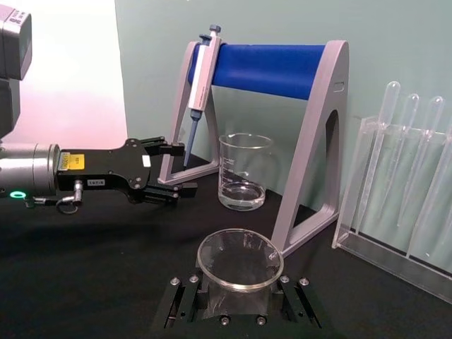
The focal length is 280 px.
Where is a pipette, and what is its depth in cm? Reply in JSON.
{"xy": [210, 42], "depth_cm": 44.0}
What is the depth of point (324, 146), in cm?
44.7
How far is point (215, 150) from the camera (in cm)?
64.3
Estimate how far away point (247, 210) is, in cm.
48.3
